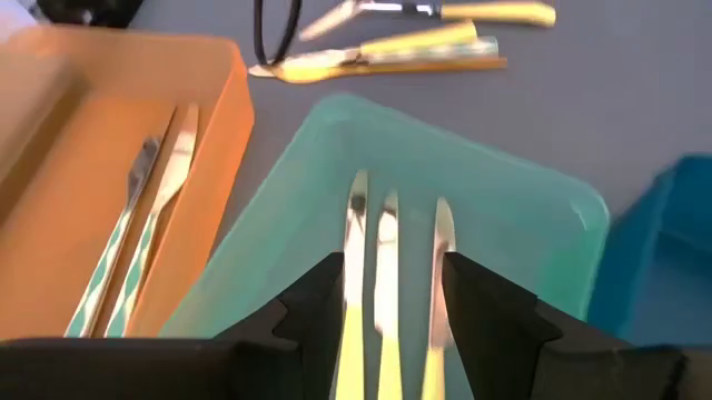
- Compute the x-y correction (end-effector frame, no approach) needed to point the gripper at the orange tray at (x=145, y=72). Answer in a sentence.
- The move is 194 millimetres left and 57 millimetres up.
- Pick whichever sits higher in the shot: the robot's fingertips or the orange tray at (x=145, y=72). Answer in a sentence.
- The orange tray at (x=145, y=72) is higher in the shot.
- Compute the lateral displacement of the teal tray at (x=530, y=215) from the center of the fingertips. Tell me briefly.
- 108 millimetres right, approximately.
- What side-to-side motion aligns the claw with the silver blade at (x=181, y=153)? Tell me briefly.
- Around 158 millimetres left.
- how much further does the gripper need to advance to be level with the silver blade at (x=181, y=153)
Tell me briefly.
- The silver blade at (x=181, y=153): 198 millimetres.
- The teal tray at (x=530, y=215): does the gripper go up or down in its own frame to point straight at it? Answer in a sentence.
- For pointing at the teal tray at (x=530, y=215), the required vertical shift in the gripper's frame is down.
